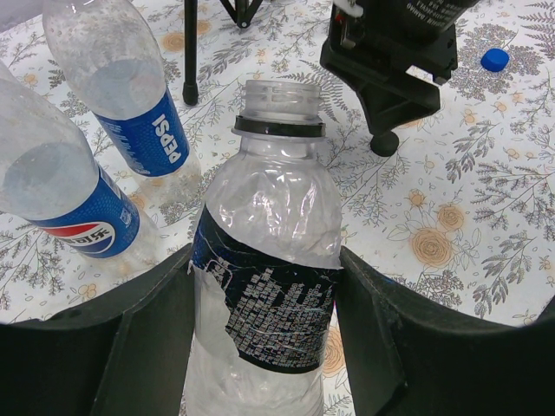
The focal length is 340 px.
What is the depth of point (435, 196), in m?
0.36
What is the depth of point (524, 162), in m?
0.38
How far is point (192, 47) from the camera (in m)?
0.36
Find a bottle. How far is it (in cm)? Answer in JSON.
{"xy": [266, 246], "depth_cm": 9.9}
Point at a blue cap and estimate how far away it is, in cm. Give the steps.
Position in the image: (496, 58)
Opposite edges: (485, 54), (505, 66)
Apparent size = sqrt((505 - 485)**2 + (66 - 54)**2) = 23 px
Real size ~ 2.9 cm
Depth = focal length * real size / apparent size = 340 * 2.9 / 23 = 42.9 cm
